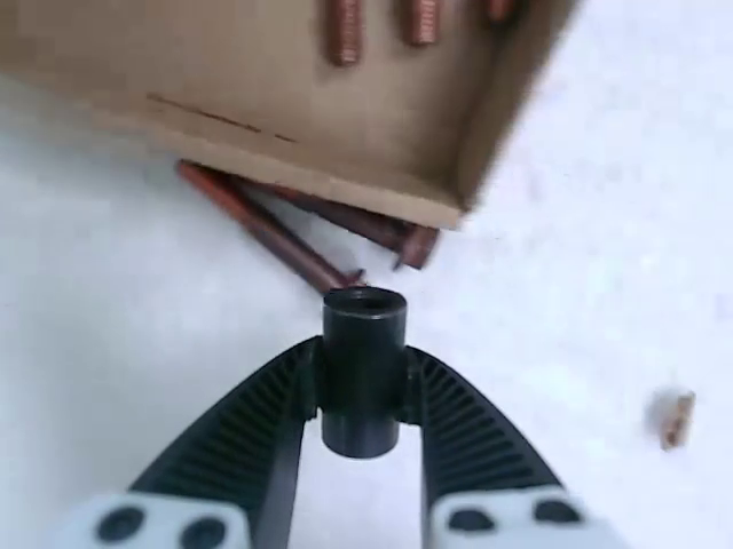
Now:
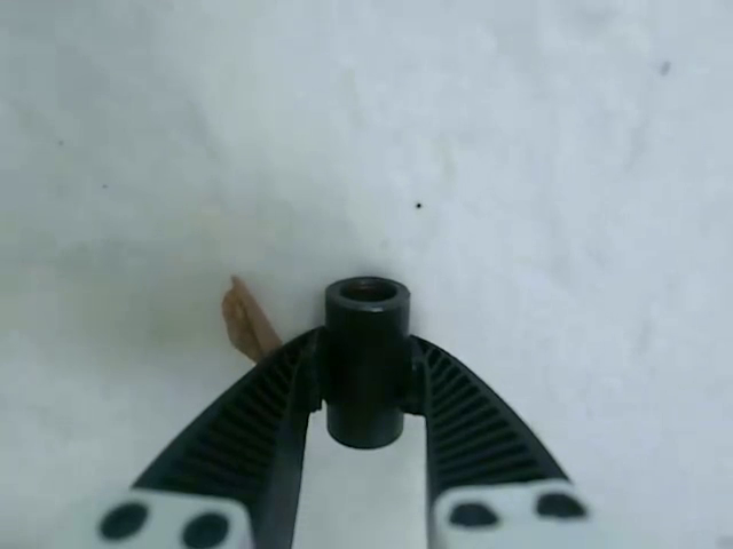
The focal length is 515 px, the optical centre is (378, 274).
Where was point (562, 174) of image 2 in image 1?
out of view
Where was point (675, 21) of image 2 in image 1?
out of view
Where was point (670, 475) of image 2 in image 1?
out of view
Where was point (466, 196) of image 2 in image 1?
out of view
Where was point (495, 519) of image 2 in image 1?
on the gripper
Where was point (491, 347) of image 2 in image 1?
out of view
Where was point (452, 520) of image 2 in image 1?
on the gripper
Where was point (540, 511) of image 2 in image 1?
on the gripper
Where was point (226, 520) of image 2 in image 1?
on the gripper
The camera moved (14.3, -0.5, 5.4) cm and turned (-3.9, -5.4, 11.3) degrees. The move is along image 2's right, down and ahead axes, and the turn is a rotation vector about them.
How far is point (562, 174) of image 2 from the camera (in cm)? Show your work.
In image 1: out of view, so can't triangulate
Depth by eye ~ 10.3 cm
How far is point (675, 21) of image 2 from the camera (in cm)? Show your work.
In image 1: out of view, so can't triangulate
Depth by eye ~ 9.1 cm
